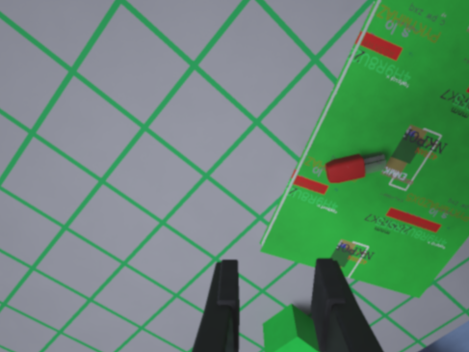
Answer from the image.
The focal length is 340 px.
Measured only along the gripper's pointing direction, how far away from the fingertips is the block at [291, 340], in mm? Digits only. 94
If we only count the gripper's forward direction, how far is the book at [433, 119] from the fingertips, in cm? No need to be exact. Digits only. 13
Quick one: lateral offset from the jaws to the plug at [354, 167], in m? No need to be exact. right: 0.06
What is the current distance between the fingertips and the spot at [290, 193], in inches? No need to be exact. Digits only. 5
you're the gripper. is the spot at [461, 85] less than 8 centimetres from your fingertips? no
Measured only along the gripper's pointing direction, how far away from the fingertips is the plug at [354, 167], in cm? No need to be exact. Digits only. 11
